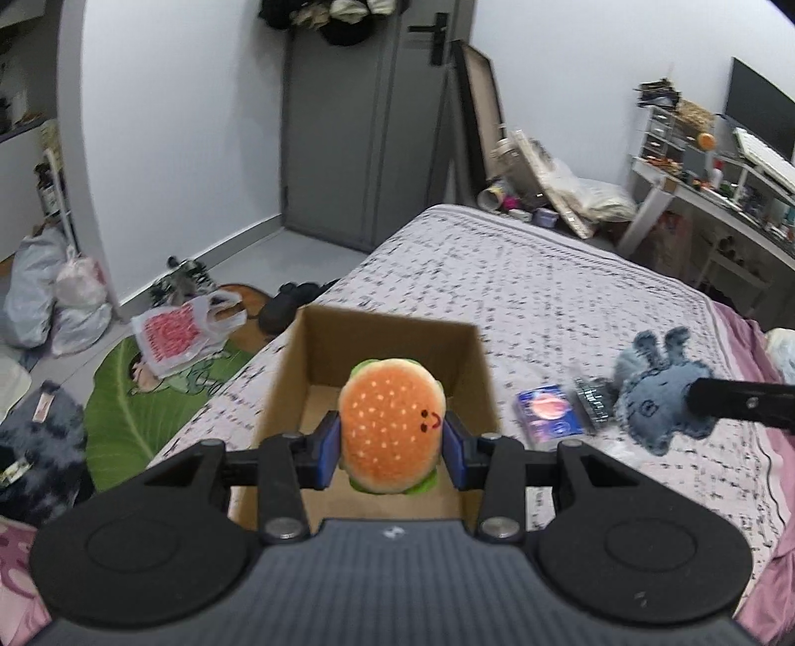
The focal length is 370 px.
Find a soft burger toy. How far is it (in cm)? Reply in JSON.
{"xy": [393, 404], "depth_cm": 14.7}
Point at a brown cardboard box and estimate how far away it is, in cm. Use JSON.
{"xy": [332, 339], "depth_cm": 32.7}
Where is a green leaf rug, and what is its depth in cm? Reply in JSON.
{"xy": [133, 411], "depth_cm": 78.5}
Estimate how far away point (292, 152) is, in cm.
148.6
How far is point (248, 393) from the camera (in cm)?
33.5
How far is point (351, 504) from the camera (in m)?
0.266
